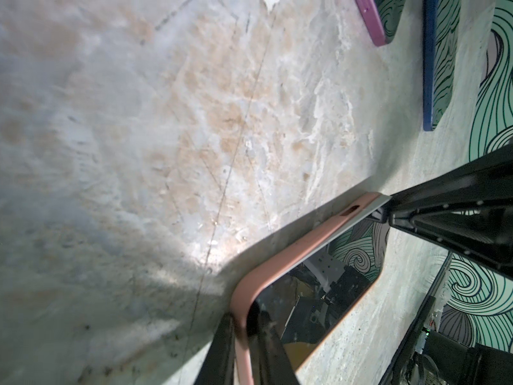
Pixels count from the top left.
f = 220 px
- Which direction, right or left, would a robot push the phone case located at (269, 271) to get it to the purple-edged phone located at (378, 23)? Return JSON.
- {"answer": "right"}
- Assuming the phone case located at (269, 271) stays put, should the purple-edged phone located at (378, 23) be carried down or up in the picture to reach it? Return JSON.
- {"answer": "down"}
